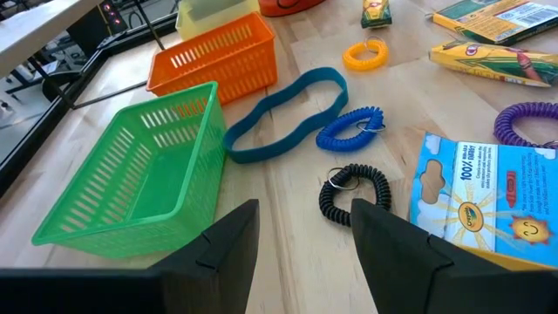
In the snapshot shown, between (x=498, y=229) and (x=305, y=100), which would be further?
(x=305, y=100)

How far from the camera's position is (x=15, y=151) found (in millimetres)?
400

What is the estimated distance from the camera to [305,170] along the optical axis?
0.233 metres

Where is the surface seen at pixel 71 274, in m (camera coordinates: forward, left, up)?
(0.035, 0.026, -0.014)

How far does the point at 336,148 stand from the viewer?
23.2 centimetres

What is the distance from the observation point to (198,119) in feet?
0.936

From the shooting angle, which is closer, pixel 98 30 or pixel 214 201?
pixel 214 201

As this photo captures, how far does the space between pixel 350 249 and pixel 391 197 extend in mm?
44

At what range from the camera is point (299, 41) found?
40.6cm

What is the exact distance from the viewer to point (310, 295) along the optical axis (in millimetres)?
165

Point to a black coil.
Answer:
(354, 192)

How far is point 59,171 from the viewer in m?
0.355

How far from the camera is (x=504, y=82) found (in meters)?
0.233

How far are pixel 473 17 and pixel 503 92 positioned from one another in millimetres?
122

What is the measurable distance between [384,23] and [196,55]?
248 mm

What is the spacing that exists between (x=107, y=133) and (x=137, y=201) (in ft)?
0.225

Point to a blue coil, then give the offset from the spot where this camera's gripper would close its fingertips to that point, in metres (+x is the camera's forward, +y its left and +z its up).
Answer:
[350,131], offset (0.137, -0.050, 0.044)

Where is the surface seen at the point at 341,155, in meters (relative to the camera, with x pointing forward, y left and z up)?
(0.232, -0.049, 0.003)

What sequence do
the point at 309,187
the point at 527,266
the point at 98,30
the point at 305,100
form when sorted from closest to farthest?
the point at 527,266
the point at 309,187
the point at 305,100
the point at 98,30
